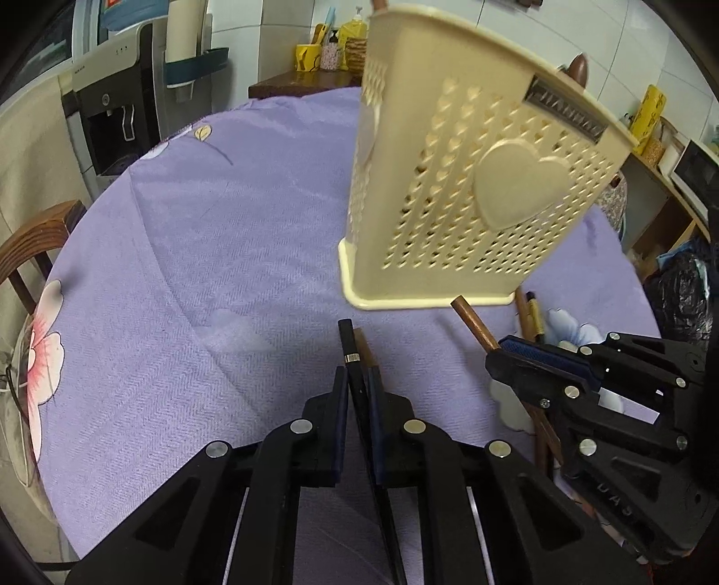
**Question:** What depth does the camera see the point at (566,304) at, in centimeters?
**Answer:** 20.2 centimeters

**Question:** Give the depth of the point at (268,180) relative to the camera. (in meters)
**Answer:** 0.231 meters

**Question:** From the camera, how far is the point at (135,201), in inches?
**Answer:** 7.6 inches

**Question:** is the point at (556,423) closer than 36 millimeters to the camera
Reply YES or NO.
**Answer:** NO

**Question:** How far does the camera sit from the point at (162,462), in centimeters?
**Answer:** 9.6 centimeters

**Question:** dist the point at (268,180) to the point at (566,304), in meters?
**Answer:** 0.302 meters

